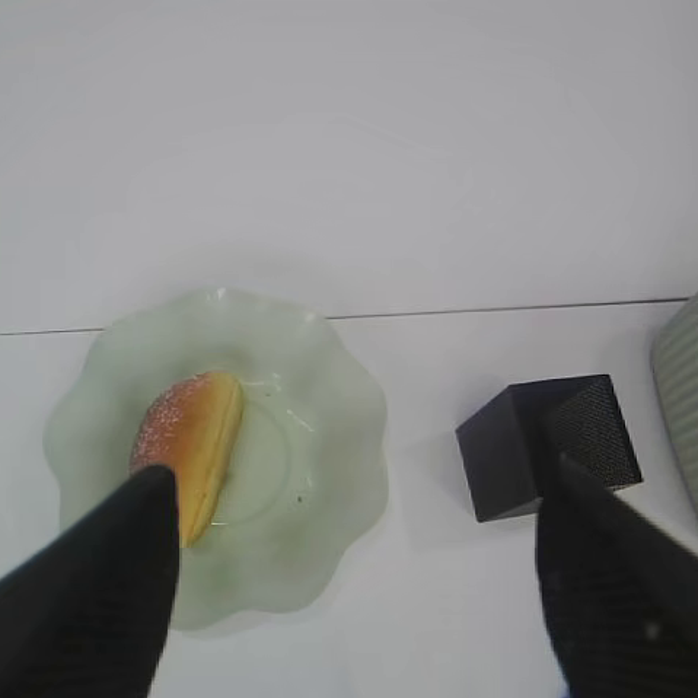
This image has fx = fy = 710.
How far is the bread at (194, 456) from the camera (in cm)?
45.3
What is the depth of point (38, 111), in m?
0.60
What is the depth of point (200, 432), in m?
0.46
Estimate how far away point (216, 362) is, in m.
0.53
